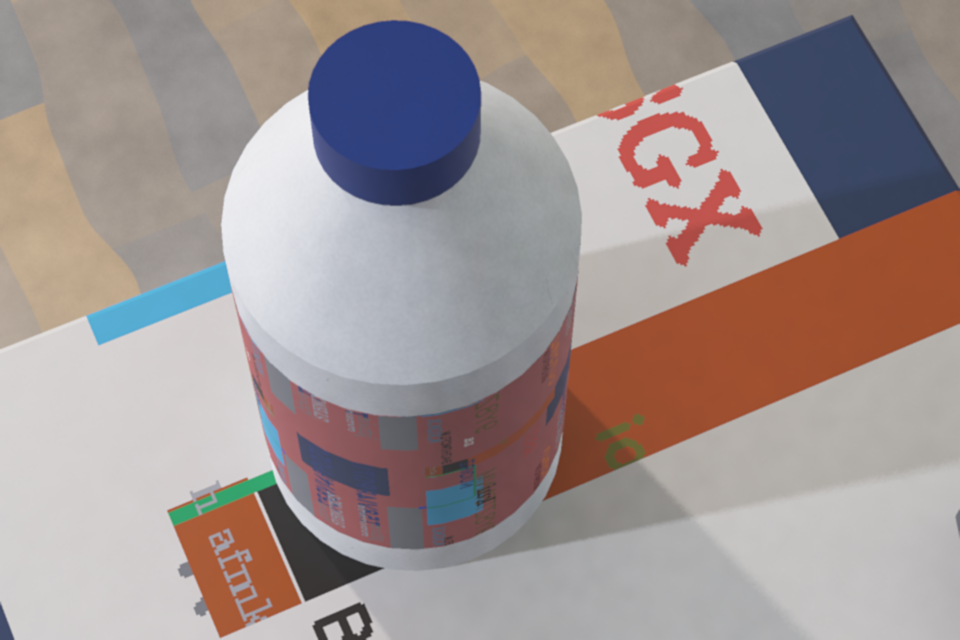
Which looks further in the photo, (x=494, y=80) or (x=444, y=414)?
(x=494, y=80)

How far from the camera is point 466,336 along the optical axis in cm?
40.9

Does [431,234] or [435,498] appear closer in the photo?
[431,234]

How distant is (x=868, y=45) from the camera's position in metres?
0.57

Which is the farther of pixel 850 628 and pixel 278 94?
pixel 278 94

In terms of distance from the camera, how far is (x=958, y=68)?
1.37 metres

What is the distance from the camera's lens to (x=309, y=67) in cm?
137.3

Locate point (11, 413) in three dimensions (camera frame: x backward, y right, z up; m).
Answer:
(-0.524, -0.110, -0.022)

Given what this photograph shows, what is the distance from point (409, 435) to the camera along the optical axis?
434mm

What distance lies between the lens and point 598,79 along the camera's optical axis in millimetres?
1370

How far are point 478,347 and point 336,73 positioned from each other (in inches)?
2.34

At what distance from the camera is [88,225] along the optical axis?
4.349 ft

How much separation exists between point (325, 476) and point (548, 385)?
0.05 meters

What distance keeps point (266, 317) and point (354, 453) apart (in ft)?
0.14

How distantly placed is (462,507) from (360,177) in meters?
0.12

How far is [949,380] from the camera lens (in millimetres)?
529

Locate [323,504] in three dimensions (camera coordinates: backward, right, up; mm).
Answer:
(-485, -34, -40)
